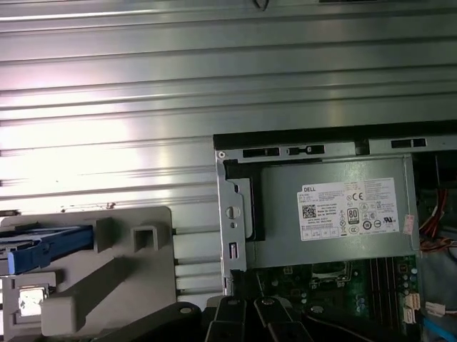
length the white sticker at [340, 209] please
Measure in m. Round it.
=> It comes to about 0.08 m.
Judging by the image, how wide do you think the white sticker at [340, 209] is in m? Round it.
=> Somewhere near 0.04 m.
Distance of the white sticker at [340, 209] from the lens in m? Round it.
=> Its depth is about 0.22 m.
